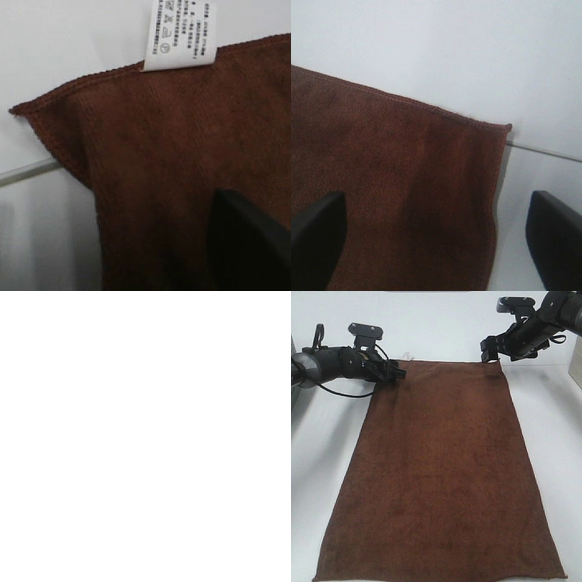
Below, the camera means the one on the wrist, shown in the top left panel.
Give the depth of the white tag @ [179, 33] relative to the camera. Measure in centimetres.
The depth is 16.1 centimetres.
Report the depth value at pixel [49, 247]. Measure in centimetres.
It's about 13.1 centimetres away.
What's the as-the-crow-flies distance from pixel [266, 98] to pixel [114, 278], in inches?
Somewhere around 3.5 inches.
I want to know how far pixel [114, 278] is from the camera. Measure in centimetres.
12.6 centimetres, roughly.
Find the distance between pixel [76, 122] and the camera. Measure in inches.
Looks like 5.9 inches.
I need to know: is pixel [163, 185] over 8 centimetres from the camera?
yes
